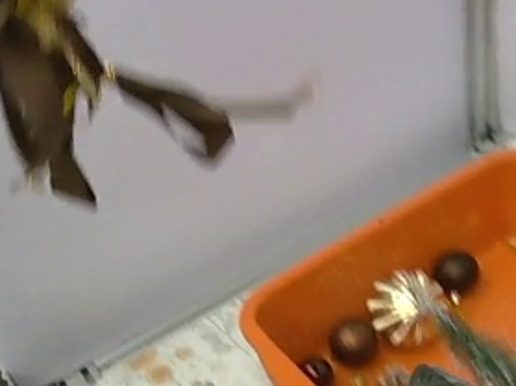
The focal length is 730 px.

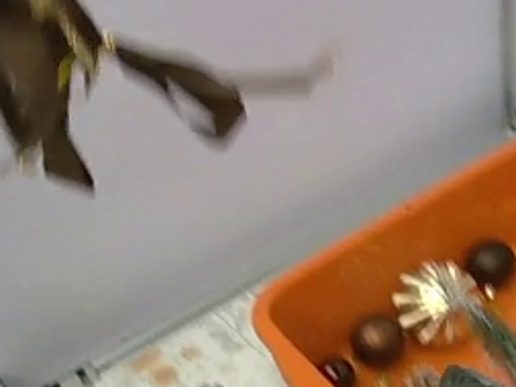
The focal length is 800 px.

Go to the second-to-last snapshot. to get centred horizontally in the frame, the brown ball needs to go left.
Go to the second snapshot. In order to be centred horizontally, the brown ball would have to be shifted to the left.
